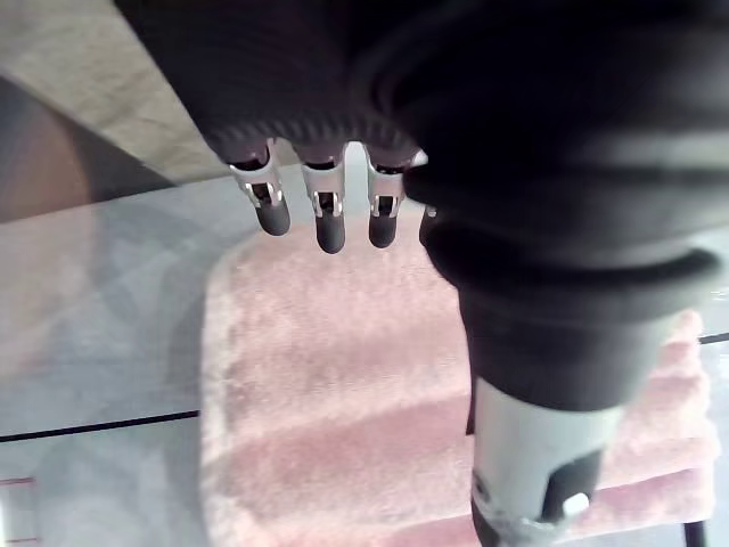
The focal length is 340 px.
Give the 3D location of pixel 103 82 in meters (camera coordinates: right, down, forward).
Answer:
(-0.158, -0.117, 0.199)

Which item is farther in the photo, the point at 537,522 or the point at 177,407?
the point at 177,407

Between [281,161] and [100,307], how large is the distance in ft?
0.747

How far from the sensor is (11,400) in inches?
13.19

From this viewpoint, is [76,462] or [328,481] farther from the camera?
[76,462]

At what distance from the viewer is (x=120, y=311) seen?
33.5 centimetres

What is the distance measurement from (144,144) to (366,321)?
0.221m

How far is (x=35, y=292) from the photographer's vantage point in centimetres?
34.2

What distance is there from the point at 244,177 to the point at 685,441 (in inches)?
12.53

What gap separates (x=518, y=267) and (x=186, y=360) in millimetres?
342

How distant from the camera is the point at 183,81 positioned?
0.240 feet

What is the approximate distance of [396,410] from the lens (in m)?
0.253

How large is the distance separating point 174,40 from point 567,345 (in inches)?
3.76

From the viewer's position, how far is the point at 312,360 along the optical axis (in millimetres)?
267

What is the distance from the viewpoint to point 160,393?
32.7cm

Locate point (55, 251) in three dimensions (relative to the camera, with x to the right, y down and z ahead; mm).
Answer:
(-320, -33, 344)

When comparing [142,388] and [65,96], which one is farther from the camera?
[142,388]

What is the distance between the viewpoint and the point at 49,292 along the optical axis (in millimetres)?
341

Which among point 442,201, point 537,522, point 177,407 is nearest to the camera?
point 442,201

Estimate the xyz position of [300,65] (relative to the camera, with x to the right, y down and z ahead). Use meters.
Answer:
(-0.014, -0.041, 0.065)

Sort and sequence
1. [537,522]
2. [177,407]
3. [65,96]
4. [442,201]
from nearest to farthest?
[442,201] → [537,522] → [65,96] → [177,407]

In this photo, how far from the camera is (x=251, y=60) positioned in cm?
6.6

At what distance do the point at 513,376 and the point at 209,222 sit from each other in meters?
0.330
